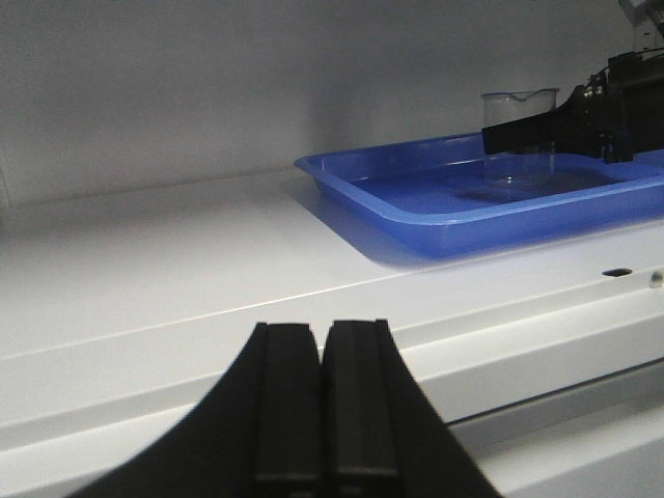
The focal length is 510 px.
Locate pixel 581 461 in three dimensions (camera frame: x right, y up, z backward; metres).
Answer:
(0.129, -0.117, -0.255)

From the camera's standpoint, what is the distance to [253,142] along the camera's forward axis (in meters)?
0.616

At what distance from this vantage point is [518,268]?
0.961ft

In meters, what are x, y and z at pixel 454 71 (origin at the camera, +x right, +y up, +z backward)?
(0.175, 0.202, -0.670)

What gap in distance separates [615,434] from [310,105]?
18.57 inches

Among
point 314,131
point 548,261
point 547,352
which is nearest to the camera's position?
point 547,352

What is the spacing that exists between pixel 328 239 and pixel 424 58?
1.259ft

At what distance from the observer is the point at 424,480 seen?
0.068 meters

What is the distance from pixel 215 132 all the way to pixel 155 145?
2.72 inches

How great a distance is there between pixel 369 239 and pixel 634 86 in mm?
193

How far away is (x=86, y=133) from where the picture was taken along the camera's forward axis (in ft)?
1.831

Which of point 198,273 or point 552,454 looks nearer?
point 552,454

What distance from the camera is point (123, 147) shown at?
1.881ft

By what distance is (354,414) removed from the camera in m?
0.083

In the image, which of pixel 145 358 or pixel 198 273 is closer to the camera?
pixel 145 358

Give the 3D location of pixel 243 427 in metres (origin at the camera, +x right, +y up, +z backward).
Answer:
(-0.012, -0.031, -0.078)

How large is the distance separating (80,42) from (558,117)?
463 mm

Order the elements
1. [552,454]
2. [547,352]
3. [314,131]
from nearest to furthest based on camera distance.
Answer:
[547,352], [552,454], [314,131]

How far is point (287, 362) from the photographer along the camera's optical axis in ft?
0.322

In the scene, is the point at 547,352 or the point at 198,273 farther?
the point at 198,273

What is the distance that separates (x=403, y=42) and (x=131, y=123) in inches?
13.36

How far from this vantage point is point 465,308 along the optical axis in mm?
256

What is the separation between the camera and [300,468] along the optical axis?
7.2cm
